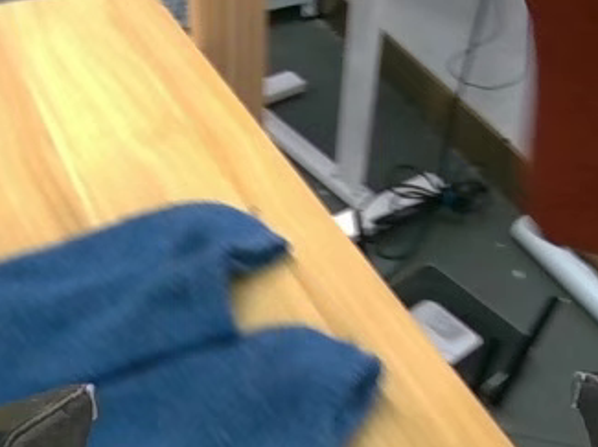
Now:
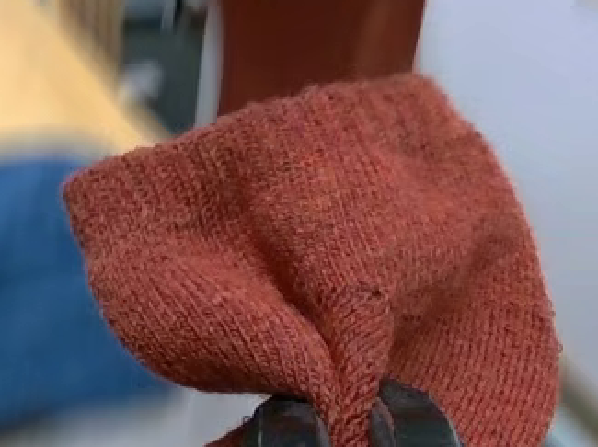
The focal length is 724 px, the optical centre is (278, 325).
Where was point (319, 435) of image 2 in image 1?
on the gripper
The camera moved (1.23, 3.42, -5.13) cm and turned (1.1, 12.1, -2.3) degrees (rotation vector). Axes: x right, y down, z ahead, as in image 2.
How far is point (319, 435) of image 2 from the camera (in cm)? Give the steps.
Match in image 1: it moves with the camera, so can't triangulate
Depth ≈ 8.3 cm
